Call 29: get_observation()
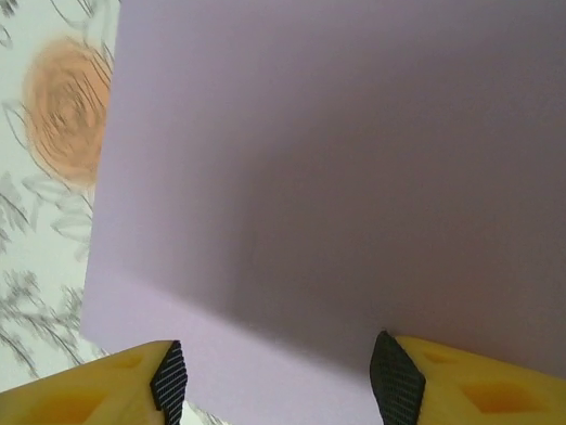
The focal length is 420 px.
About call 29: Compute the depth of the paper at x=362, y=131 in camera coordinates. 85 millimetres
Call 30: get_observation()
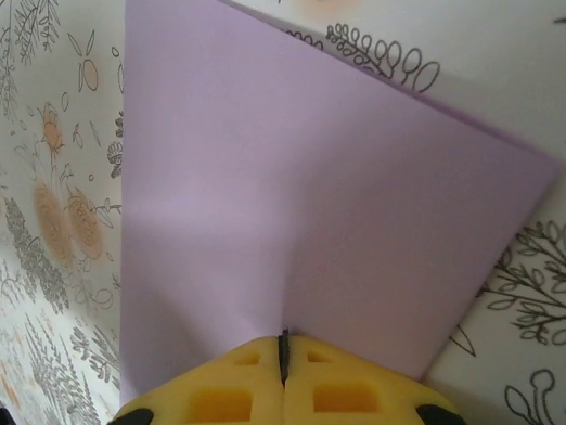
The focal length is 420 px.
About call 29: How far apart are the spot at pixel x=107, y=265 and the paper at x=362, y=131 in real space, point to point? 81 millimetres
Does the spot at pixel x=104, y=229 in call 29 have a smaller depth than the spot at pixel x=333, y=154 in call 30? No
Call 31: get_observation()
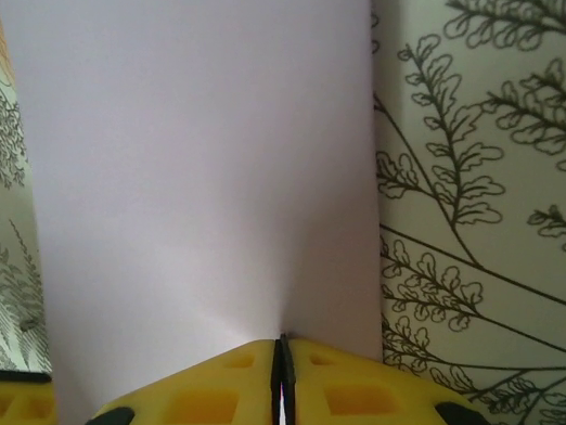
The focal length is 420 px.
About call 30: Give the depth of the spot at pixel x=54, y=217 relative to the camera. 187 millimetres
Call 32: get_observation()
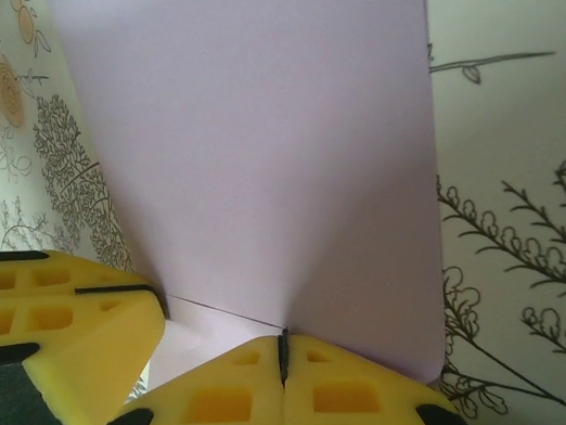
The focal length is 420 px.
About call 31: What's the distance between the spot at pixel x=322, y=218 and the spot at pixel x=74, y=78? 64 millimetres
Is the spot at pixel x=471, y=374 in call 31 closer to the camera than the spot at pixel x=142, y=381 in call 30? Yes
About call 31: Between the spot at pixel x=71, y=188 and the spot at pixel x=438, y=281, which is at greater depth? The spot at pixel x=71, y=188
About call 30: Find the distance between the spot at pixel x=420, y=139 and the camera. 60 millimetres
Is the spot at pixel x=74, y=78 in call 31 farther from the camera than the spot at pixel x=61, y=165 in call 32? No
